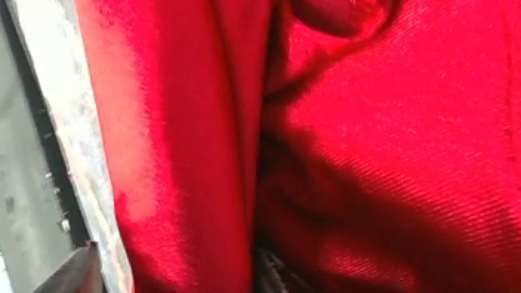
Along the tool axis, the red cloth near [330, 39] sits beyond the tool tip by 13 millimeters.
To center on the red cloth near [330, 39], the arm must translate right.
